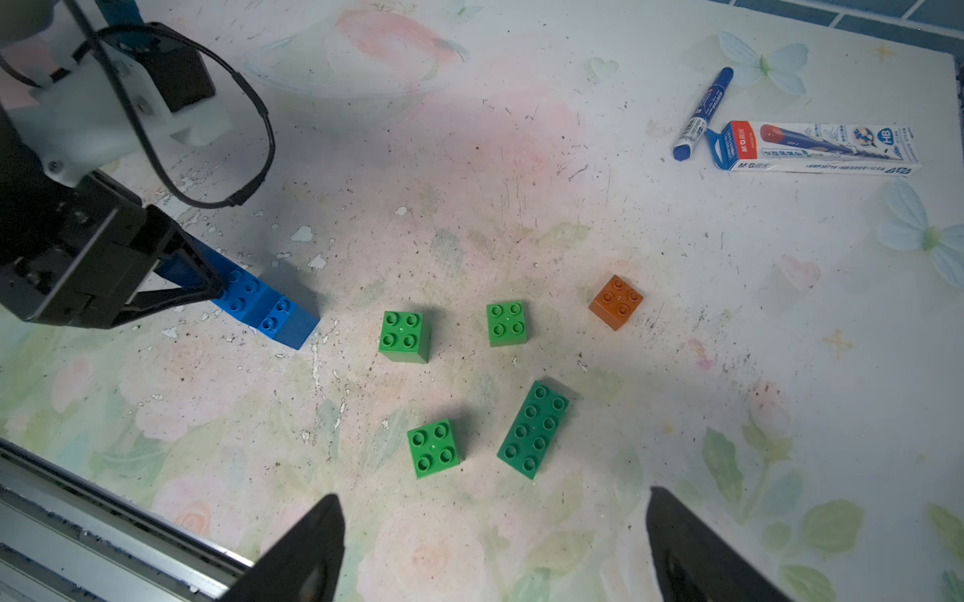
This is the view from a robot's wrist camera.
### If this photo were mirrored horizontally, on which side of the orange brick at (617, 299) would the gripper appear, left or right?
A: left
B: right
B

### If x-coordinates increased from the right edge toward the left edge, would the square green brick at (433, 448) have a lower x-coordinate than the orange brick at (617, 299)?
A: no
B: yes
A

